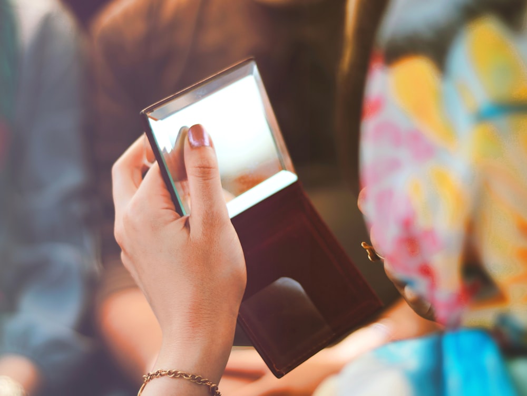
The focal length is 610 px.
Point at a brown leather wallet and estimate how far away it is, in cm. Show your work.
Location: (265, 225)
Edge pixels: (199, 83), (328, 344)
Apparent span = √((328 - 199)² + (344 - 83)²) = 291 px
Physical span ≈ 16.5 cm
Distance = focal length × physical span / apparent span = 610 × 16.5 / 291 = 34.6 cm
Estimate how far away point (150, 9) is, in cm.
38.0
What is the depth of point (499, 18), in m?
0.294
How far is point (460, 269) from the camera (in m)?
0.312
